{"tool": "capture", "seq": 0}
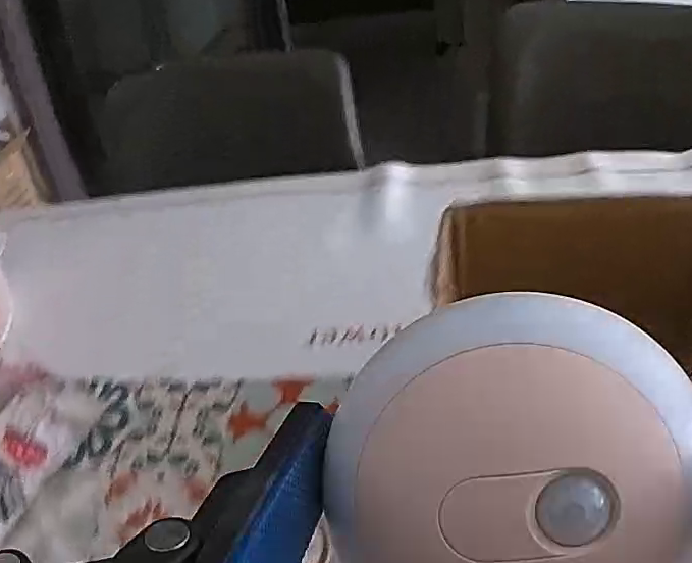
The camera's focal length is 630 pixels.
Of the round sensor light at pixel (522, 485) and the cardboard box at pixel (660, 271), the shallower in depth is the round sensor light.
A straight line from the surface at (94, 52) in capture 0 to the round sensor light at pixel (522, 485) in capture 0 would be 190.0 centimetres long.
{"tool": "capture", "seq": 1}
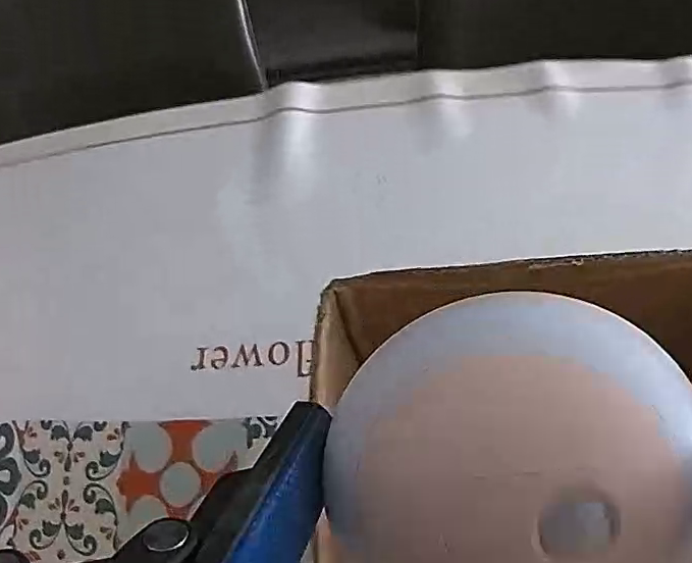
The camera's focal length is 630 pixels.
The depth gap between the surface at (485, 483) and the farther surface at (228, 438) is 29.4 centimetres.
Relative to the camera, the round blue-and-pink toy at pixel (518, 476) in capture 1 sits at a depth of 8.7 centimetres.
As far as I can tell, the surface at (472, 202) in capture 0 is 35.2 centimetres from the camera.
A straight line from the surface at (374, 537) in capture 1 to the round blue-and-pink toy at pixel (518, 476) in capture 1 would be 2.7 centimetres long.
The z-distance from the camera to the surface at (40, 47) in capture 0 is 163.2 centimetres.
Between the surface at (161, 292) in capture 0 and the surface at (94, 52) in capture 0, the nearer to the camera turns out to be the surface at (161, 292) in capture 0.
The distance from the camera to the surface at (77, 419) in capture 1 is 41.1 centimetres.
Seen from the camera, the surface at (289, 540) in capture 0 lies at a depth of 9.6 centimetres.
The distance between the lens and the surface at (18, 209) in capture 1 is 53.9 centimetres.
